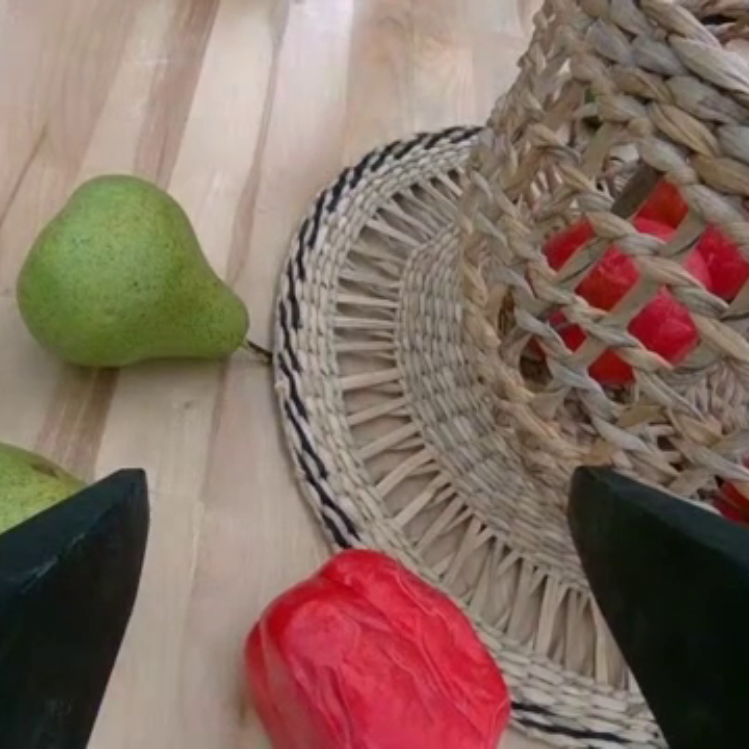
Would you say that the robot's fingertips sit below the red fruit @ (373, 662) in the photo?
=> no
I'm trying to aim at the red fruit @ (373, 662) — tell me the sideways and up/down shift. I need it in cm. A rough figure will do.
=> right 1 cm and down 9 cm
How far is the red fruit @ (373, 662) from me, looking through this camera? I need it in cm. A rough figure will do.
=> 20 cm
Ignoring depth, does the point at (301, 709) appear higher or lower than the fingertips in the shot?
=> lower
